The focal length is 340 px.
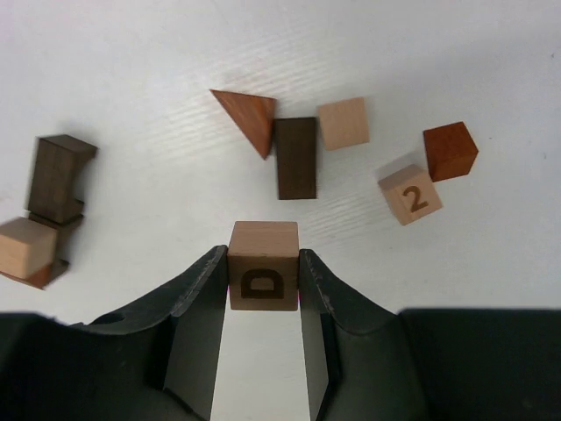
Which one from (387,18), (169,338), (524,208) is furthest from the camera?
(524,208)

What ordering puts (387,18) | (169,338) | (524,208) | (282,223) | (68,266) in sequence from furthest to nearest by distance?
(68,266)
(524,208)
(387,18)
(282,223)
(169,338)

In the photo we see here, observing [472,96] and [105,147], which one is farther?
[105,147]

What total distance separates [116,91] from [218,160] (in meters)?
0.091

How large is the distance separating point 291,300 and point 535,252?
236 mm

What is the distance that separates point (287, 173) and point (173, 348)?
191 millimetres

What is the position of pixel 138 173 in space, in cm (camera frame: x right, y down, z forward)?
(-11.0, -3.4, 27.3)

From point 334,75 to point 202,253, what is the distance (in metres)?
0.175

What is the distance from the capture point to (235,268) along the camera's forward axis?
0.142 meters

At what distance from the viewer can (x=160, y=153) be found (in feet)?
0.875

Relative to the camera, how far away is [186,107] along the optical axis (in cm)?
25.5

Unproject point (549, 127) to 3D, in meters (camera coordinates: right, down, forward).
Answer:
(0.195, -0.063, 0.242)

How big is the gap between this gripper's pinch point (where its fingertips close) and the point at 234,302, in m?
0.024

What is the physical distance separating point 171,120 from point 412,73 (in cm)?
17.8

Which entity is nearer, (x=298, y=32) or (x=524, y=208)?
(x=298, y=32)

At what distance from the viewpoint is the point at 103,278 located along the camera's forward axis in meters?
0.305

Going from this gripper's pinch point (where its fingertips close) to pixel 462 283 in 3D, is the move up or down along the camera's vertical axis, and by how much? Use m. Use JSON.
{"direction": "down", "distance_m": 0.040}

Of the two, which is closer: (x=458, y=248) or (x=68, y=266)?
(x=458, y=248)

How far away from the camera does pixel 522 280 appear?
0.918 feet

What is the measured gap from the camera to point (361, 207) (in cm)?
27.0

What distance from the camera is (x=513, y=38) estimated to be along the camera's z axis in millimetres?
227

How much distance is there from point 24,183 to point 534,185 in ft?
1.331

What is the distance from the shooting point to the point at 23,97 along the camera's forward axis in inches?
10.24

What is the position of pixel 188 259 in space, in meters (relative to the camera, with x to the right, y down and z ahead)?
(-0.075, 0.037, 0.294)

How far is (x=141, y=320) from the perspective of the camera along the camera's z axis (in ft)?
0.234

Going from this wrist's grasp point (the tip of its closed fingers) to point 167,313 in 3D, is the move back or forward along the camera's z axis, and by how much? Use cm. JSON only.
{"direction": "back", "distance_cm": 7.2}

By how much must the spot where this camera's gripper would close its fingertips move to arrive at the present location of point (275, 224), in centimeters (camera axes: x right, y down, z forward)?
(0.5, -1.3, 1.2)
